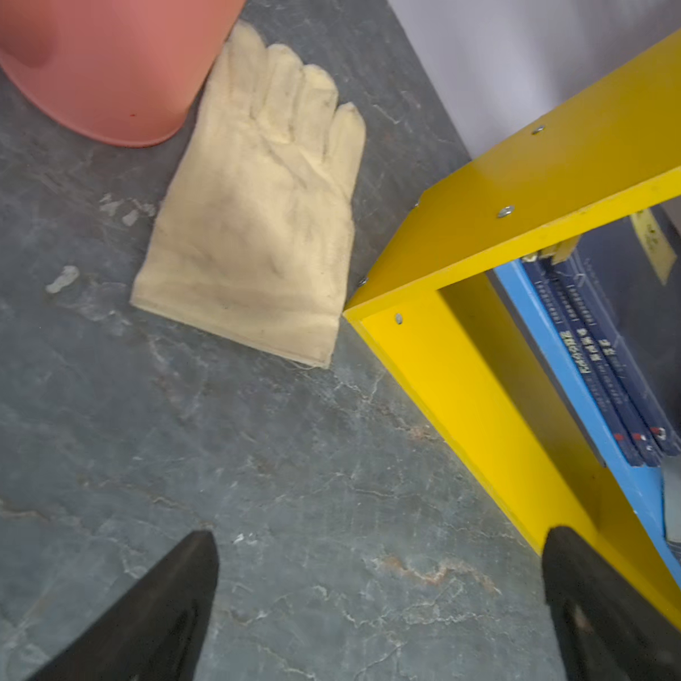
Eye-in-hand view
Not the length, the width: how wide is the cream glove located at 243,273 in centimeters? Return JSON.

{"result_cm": 13.1}

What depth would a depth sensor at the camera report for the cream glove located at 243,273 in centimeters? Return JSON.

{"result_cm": 25.4}

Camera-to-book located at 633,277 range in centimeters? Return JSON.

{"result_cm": 25.5}

